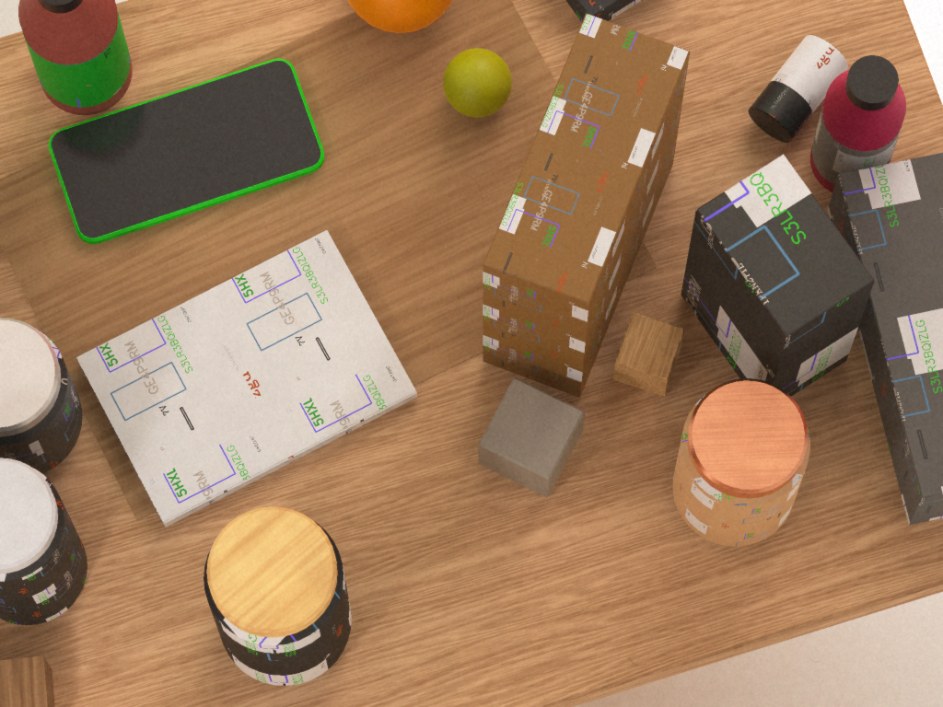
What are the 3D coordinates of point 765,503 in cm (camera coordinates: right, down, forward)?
(16.9, 8.6, 204.0)

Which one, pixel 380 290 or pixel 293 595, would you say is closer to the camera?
pixel 293 595

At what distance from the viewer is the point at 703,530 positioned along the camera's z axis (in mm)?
2125

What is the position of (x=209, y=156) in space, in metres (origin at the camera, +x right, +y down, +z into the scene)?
(-0.163, -0.122, 2.206)

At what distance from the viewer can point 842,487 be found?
84.82 inches

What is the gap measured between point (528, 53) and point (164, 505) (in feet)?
1.210

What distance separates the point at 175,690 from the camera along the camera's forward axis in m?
2.121

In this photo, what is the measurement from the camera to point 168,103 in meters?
2.216

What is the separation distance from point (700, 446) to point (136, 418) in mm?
358

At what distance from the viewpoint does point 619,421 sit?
7.109 ft

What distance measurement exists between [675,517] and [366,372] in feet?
0.683

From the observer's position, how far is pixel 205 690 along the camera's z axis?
212.1cm

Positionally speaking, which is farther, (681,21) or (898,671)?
(898,671)

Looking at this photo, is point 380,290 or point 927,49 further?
point 927,49

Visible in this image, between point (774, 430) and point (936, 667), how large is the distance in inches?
32.20

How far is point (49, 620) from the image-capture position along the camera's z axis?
212.5cm

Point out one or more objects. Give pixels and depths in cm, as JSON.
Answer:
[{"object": "phone", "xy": [186, 151], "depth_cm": 220.7}, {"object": "block", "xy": [648, 353], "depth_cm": 213.9}]

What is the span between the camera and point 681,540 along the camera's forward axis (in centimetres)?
214.6
